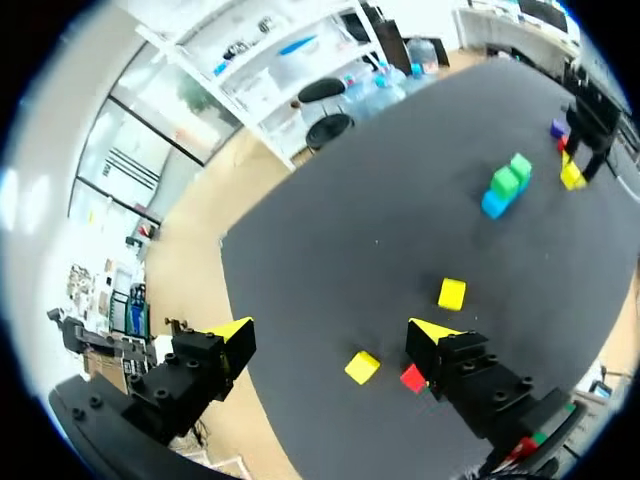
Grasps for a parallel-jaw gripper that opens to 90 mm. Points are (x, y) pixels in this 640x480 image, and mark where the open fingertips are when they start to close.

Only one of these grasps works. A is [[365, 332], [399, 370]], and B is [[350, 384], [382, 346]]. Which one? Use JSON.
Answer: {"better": "B", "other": "misses"}

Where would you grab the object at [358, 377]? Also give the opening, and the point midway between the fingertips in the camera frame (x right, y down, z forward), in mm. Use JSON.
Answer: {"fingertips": [[350, 353], [379, 378]], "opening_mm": 55, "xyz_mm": [48, 167, 252]}

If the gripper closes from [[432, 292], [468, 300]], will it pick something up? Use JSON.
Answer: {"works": true}

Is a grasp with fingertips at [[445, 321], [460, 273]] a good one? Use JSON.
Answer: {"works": true}

